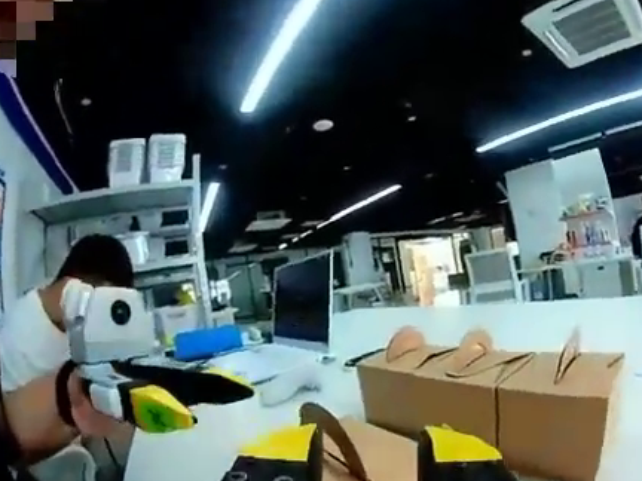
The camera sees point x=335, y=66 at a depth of 232.5 cm.
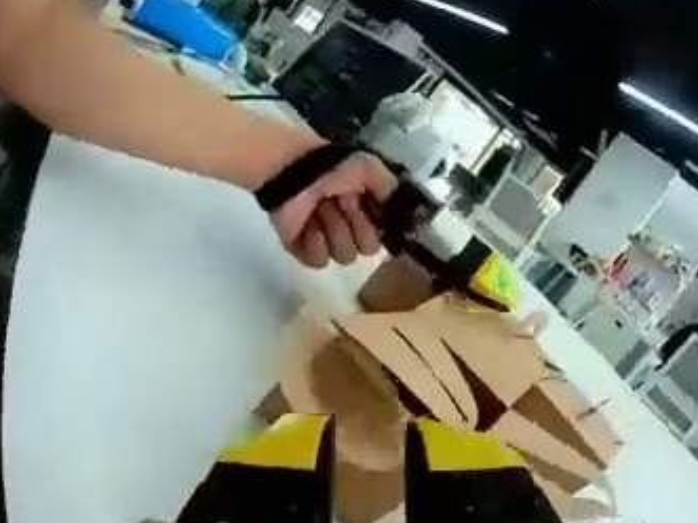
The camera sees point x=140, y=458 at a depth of 17.9 cm.
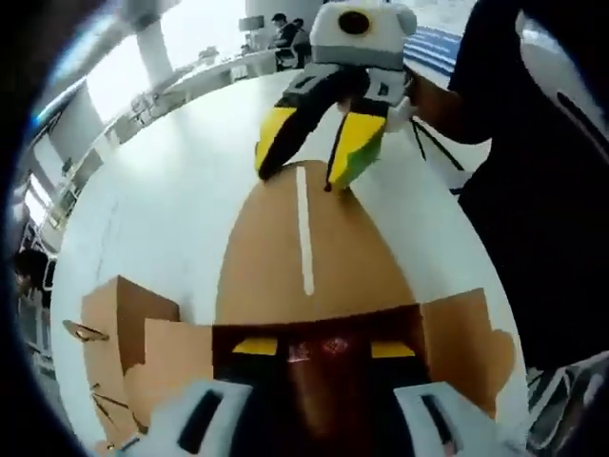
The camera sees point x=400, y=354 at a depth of 8.0 cm.
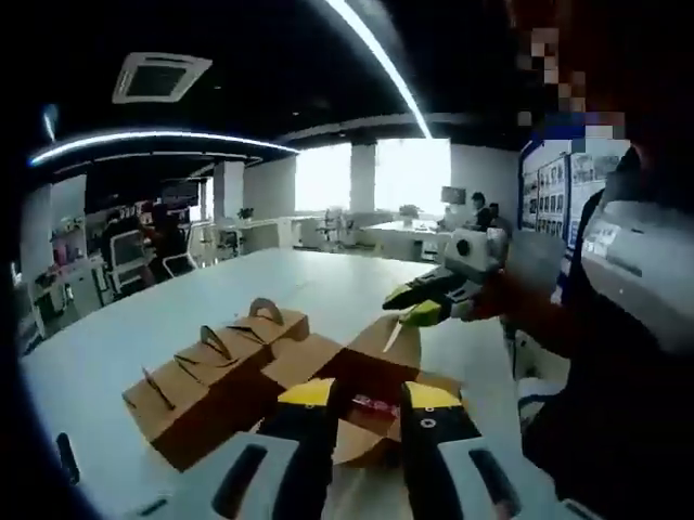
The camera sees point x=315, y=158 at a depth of 471.5 cm.
